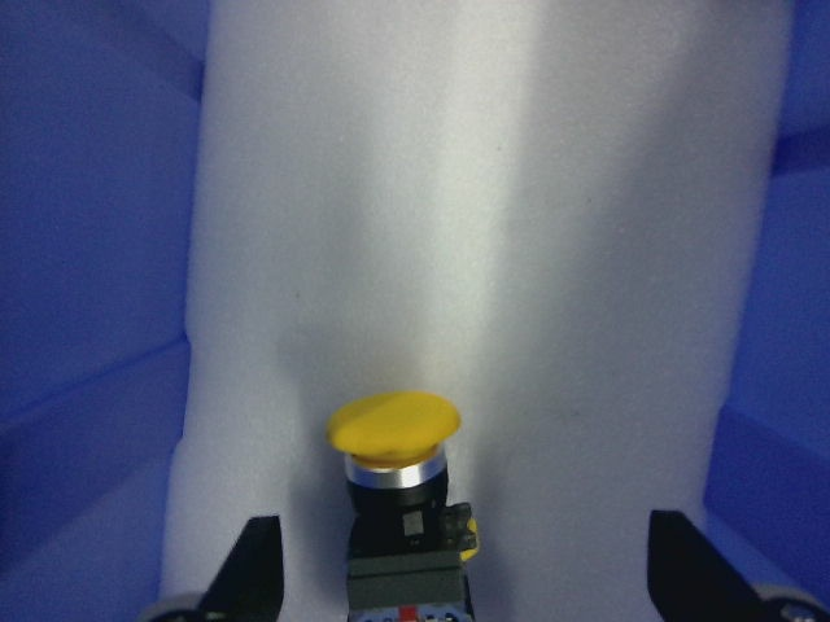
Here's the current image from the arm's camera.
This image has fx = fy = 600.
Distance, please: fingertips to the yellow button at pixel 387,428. 1.3in
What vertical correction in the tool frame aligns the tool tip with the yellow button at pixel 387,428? up by 0.9in
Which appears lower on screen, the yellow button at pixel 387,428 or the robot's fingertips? the robot's fingertips
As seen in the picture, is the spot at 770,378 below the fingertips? no
